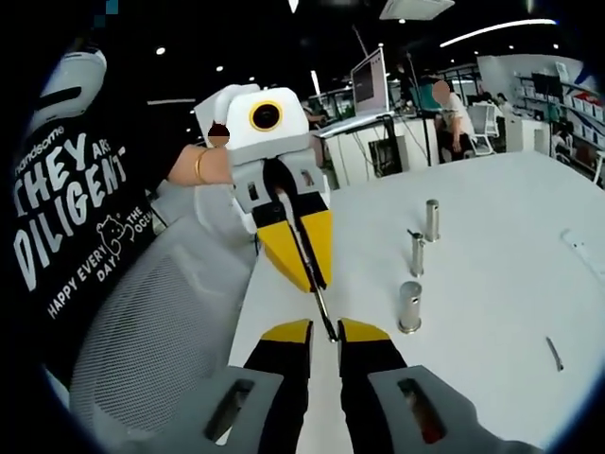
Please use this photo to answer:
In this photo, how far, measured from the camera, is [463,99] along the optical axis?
3126mm

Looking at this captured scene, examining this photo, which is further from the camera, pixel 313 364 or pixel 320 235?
pixel 313 364

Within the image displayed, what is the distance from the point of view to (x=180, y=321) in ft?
0.694

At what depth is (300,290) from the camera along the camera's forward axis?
0.286 m

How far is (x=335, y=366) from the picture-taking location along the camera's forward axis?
173mm

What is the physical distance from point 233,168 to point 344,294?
20.2cm

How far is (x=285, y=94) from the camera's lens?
134 mm

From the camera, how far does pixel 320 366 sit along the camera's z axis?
17.6 centimetres

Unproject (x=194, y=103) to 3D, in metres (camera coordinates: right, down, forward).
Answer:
(-2.831, -2.985, 3.346)

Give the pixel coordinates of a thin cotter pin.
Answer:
(322, 305)

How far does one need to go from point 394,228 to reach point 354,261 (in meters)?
0.103

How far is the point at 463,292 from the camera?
18.5 centimetres

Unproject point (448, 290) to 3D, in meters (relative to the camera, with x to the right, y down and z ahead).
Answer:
(0.163, 0.073, 0.198)

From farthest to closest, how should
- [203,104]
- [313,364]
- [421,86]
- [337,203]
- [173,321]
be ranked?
[203,104] > [421,86] > [337,203] > [173,321] > [313,364]

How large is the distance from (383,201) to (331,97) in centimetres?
523.8

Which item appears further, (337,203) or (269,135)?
(337,203)

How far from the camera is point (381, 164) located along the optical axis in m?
2.477

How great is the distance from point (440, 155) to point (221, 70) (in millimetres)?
4346
